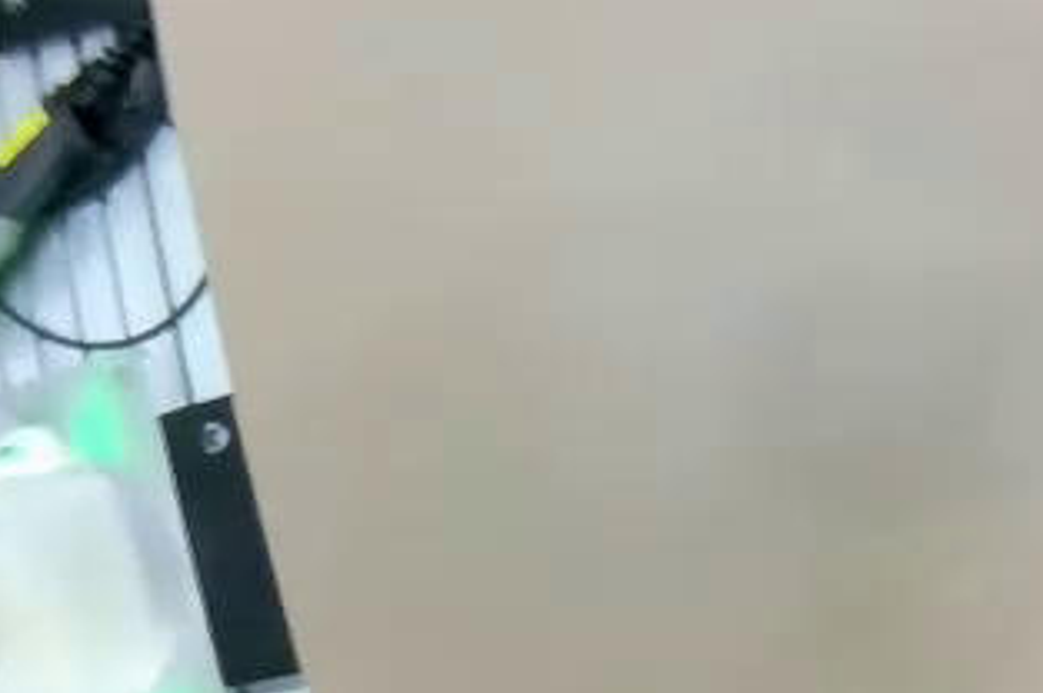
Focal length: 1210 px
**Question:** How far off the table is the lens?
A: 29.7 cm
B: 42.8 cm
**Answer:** B

